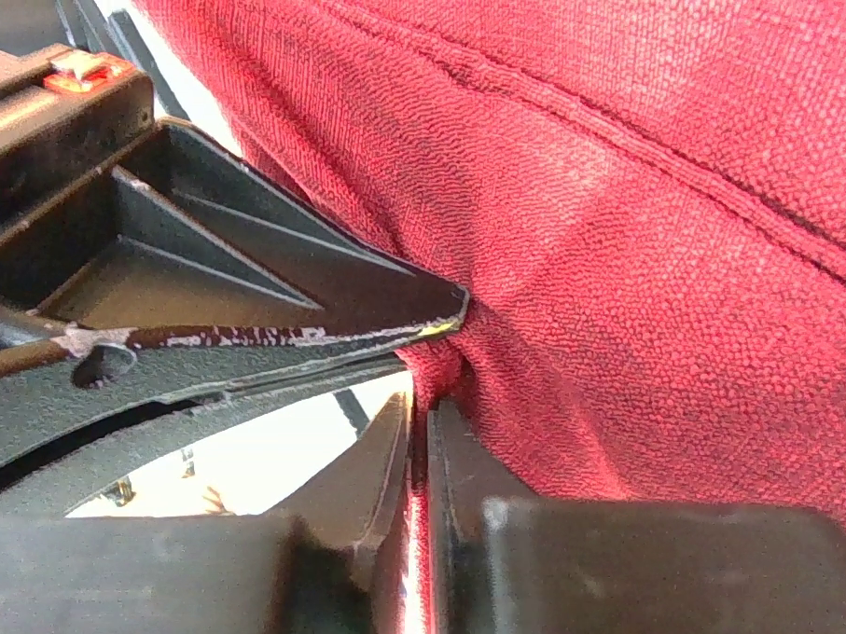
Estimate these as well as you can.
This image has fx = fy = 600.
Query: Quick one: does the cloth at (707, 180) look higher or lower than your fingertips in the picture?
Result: higher
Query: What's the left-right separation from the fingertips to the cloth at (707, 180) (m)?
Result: 0.04m to the right
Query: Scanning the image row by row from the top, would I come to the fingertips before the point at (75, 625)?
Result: yes
